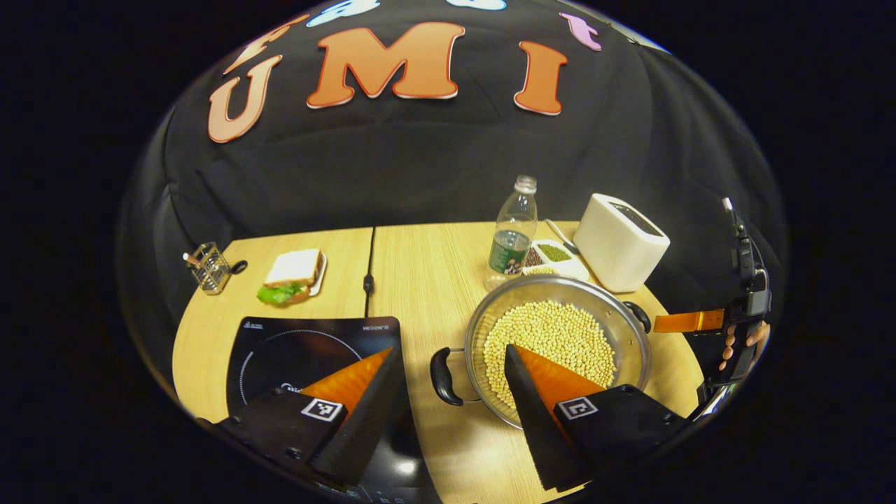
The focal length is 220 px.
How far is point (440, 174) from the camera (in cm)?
51.3
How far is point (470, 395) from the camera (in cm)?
23.8
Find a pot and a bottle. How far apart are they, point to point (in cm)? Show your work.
Pot: at (624, 320), depth ≈ 25.3 cm
Bottle: at (518, 215), depth ≈ 29.5 cm
Difference across the image ≈ 25.5 cm
Depth difference = 29.5 - 25.3 = 4.2 cm
Total distance = sqrt(difference across the image^2 + depth difference^2) = sqrt(25.5^2 + 4.2^2) = 25.8 cm
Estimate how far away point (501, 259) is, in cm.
33.7
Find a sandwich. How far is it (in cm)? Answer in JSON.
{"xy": [294, 274], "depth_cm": 33.3}
